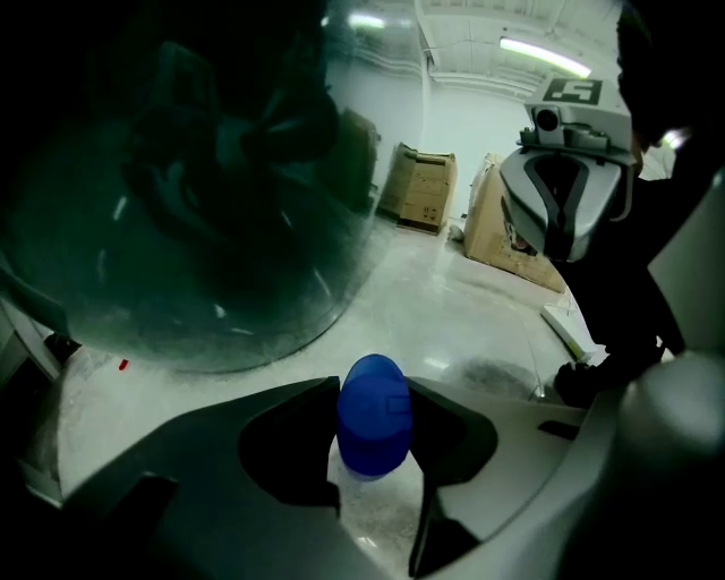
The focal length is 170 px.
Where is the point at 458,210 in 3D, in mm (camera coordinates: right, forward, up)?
(1657, 2641, 1461)

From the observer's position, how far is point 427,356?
0.975 ft

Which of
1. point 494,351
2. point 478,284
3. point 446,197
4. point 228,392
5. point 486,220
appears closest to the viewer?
point 228,392

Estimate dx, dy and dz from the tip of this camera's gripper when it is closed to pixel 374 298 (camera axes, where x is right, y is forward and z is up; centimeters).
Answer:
(1.7, 32.9, 3.8)

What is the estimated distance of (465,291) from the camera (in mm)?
499

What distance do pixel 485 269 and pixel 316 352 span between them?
0.77 m

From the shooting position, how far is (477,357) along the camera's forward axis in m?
0.29

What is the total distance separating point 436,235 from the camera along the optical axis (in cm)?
109.4

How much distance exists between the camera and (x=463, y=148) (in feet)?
6.92

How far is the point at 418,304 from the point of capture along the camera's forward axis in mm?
429

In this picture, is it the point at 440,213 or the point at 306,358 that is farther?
the point at 440,213

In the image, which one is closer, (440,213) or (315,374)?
(315,374)

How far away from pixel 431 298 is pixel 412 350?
19.6cm

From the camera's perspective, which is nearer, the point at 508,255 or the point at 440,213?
the point at 508,255

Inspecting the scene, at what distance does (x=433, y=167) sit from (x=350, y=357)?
1154mm

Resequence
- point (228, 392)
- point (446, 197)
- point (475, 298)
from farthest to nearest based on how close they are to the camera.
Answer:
point (446, 197), point (475, 298), point (228, 392)

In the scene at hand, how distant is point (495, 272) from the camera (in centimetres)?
66.6

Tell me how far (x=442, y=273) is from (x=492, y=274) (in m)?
0.27

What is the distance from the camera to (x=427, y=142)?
7.313ft

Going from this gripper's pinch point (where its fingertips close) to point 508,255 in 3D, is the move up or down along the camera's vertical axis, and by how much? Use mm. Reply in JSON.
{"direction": "up", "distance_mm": 227}

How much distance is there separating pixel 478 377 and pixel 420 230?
1.06 metres

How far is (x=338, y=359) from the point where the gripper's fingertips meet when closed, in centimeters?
19.6

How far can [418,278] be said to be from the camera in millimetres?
547

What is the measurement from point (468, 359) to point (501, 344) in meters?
0.11

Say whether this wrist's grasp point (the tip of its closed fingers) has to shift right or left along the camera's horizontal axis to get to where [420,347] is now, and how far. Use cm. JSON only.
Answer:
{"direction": "right", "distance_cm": 10.1}

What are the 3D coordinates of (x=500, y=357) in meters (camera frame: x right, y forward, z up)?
(0.285, 0.292, -0.137)

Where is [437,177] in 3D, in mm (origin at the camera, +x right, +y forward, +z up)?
(453, 896, 715)
